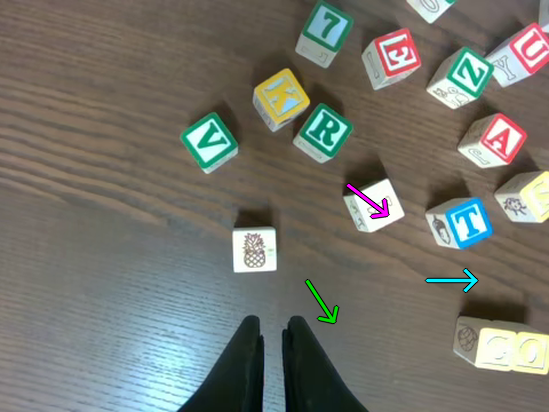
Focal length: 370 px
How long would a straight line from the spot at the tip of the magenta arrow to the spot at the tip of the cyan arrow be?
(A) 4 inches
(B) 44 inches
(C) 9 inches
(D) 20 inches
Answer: (A) 4 inches
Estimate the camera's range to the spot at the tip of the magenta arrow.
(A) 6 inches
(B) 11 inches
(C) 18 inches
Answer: (B) 11 inches
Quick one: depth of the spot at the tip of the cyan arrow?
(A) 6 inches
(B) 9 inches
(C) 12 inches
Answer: (C) 12 inches
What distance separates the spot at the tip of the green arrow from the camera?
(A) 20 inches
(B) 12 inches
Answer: (B) 12 inches
